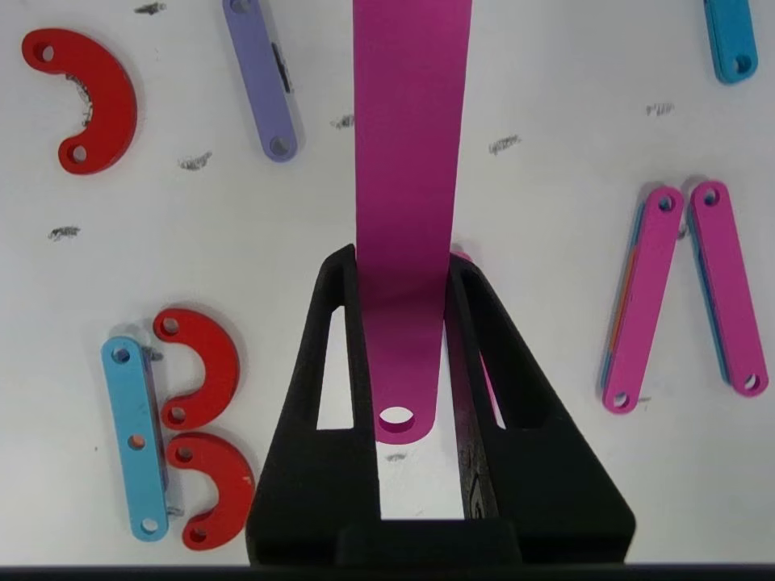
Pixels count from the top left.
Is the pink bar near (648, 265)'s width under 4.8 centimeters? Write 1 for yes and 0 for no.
1
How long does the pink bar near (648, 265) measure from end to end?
Based on the photo, the length of the pink bar near (648, 265) is estimated at 13.0 centimeters.
